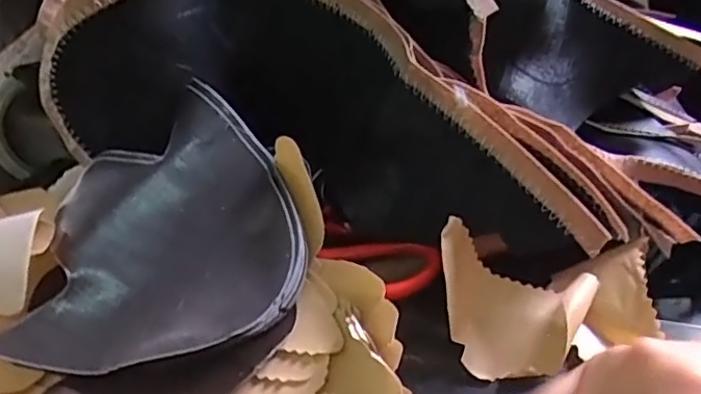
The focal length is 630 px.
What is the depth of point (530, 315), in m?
0.35
